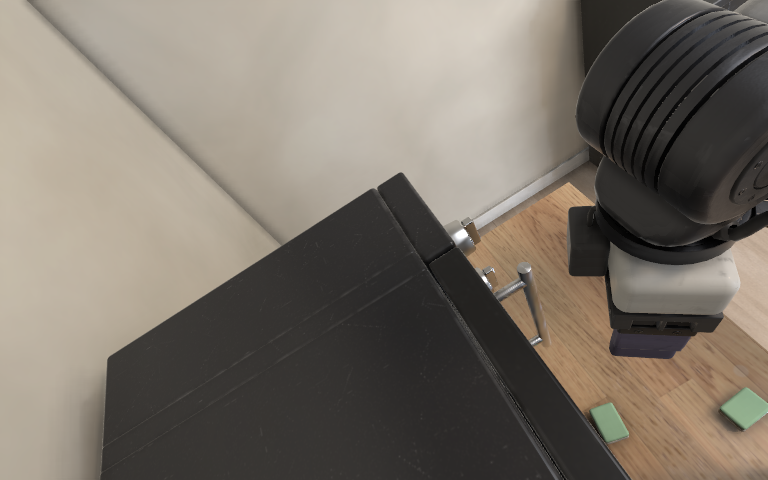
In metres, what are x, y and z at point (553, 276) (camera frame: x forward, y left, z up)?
(0.596, -0.230, -0.049)

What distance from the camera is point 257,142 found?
47.13 inches

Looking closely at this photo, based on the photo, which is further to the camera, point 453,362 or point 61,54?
point 61,54

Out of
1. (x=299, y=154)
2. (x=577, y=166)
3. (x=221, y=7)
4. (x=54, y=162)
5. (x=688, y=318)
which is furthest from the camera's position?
(x=577, y=166)

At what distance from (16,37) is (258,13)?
0.456 meters

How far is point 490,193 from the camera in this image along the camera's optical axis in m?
1.704

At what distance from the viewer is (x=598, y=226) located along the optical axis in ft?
0.851

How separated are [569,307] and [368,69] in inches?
34.23

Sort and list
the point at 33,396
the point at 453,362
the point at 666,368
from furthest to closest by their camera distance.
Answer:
the point at 666,368 > the point at 33,396 > the point at 453,362

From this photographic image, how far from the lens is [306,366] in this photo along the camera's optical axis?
0.346m

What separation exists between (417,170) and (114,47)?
0.896m

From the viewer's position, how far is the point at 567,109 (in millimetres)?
1565

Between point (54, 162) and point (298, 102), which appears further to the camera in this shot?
point (298, 102)

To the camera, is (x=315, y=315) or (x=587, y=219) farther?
(x=315, y=315)

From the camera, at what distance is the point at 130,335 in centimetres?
56.2

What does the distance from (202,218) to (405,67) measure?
0.675 meters

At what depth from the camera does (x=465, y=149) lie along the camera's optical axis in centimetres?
150.4

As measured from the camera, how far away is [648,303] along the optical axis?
232 millimetres

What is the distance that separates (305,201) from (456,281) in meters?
1.105

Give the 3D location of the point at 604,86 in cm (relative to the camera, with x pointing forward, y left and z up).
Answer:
(18.6, -9.3, 6.5)

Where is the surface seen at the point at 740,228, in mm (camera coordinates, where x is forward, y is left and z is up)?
(199, -162, 5)

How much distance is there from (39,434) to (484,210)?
1.570 metres

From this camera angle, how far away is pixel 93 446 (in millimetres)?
426
